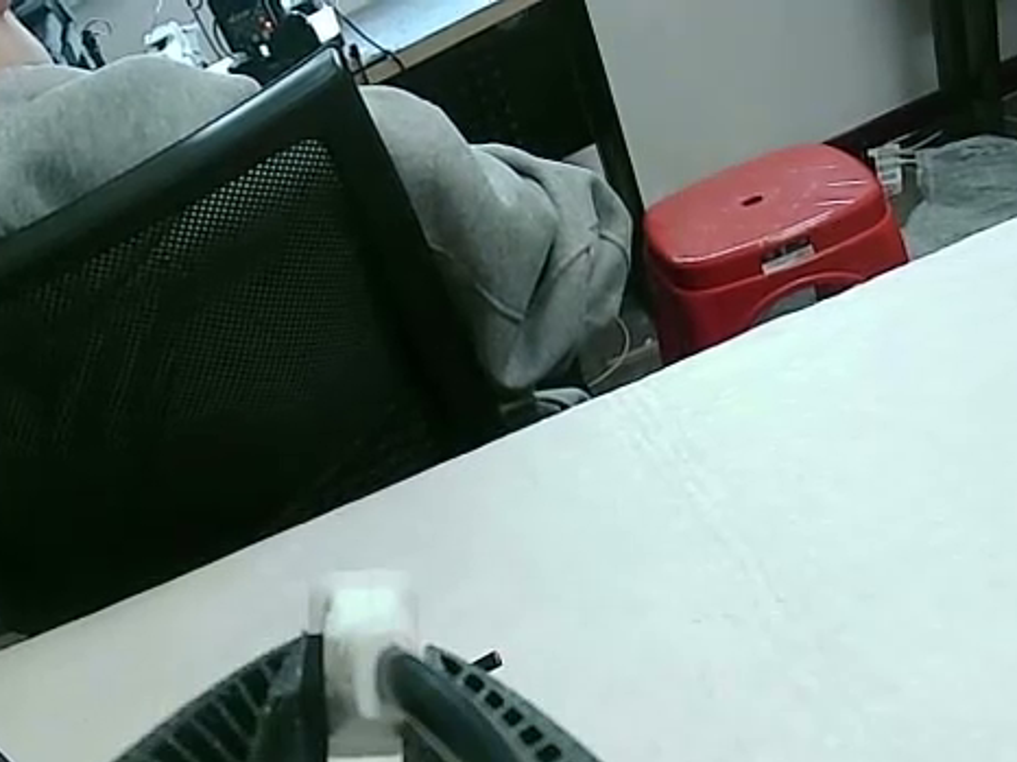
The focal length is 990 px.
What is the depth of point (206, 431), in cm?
58.8
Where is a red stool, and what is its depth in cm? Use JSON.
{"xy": [780, 230], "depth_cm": 87.5}
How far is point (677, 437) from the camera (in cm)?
42.5
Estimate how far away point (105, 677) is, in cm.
47.6
